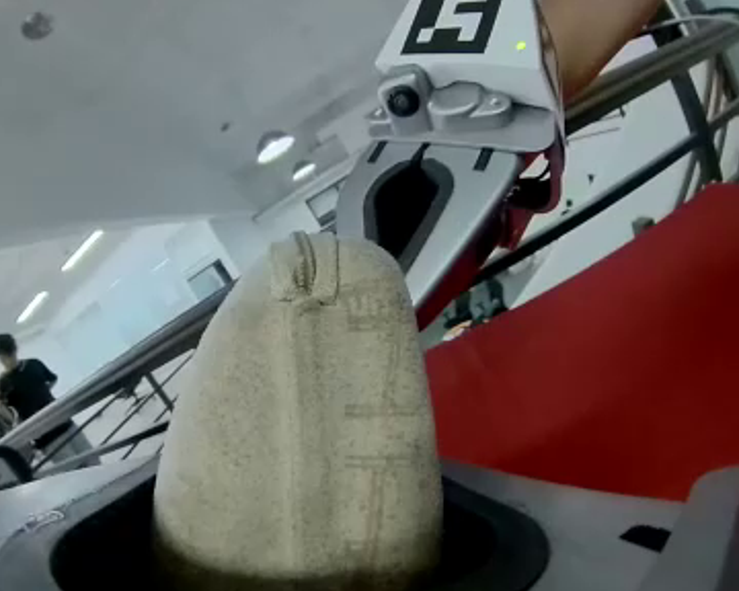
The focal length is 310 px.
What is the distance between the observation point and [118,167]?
264.3 centimetres

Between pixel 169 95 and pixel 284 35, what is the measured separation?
6.240 feet

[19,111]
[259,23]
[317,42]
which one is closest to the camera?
[19,111]

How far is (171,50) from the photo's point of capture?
8.234ft

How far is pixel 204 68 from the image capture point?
3099mm

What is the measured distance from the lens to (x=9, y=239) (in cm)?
144.7

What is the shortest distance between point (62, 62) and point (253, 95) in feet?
9.712

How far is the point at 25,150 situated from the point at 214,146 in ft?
10.356

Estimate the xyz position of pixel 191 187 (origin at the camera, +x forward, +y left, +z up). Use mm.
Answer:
(4147, 2668, 1752)

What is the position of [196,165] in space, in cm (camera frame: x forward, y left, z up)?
(414.4, 260.2, 212.8)

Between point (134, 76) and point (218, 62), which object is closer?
point (134, 76)

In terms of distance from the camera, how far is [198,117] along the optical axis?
366.8 centimetres

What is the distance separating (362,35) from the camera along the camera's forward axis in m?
4.693

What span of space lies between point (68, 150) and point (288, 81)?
3.690 m

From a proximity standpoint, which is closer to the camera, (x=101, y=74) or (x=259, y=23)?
(x=101, y=74)

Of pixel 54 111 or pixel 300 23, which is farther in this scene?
pixel 300 23

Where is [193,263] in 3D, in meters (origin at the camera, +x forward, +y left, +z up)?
(5.704, 3.587, 0.705)

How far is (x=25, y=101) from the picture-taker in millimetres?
1411

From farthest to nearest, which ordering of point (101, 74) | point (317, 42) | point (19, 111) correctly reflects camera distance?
point (317, 42), point (101, 74), point (19, 111)

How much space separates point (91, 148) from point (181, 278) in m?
3.718

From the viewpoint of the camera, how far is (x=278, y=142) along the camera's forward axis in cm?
400.7

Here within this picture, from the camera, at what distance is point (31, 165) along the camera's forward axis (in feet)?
5.265

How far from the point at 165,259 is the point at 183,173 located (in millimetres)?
2502
